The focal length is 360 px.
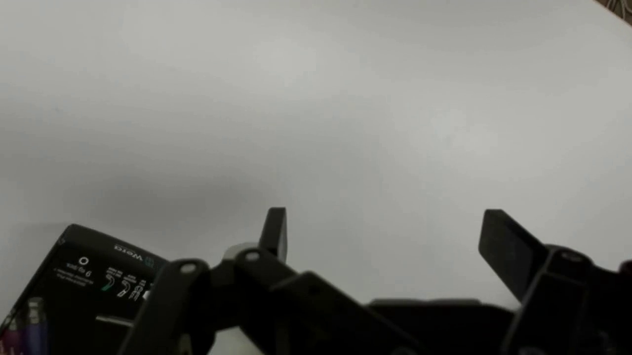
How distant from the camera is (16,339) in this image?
0.234 meters

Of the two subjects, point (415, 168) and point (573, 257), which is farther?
point (415, 168)

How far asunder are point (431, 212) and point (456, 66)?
0.500 ft

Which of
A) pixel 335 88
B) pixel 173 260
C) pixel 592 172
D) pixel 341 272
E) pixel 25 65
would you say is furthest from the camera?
pixel 592 172

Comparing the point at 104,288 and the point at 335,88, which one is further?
the point at 335,88

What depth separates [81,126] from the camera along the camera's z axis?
0.252 metres

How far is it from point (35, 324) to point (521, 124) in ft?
1.570

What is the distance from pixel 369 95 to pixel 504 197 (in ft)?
0.726

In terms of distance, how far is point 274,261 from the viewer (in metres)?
0.113

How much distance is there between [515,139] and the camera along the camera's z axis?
415 mm

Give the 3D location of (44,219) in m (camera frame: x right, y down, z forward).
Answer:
(-0.192, 0.029, 0.256)

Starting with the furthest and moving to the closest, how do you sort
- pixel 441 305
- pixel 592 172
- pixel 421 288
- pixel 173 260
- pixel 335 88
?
pixel 592 172, pixel 421 288, pixel 335 88, pixel 173 260, pixel 441 305

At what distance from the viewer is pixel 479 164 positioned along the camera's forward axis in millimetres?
402

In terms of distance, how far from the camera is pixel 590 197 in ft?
1.617

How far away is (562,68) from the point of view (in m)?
0.419

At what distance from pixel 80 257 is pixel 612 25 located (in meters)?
0.596

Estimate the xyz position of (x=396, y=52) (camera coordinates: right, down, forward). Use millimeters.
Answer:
(73, -117, 333)

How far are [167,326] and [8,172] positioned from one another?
236mm

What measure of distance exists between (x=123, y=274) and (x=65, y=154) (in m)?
0.093

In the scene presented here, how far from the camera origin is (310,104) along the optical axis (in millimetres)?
313

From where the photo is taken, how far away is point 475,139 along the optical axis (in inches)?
15.43

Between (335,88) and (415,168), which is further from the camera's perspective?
(415,168)

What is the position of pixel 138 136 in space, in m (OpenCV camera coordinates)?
(-0.132, -0.031, 0.267)
